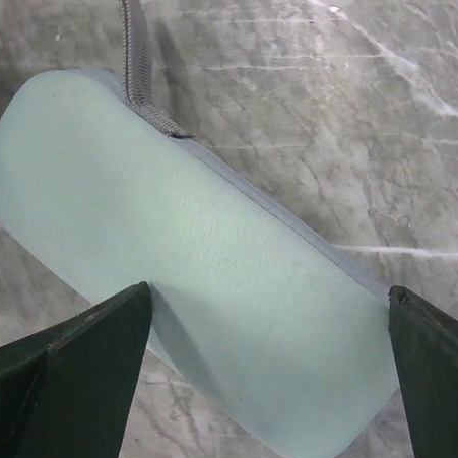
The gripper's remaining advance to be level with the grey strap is 10.1 cm.
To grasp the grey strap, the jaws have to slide left.
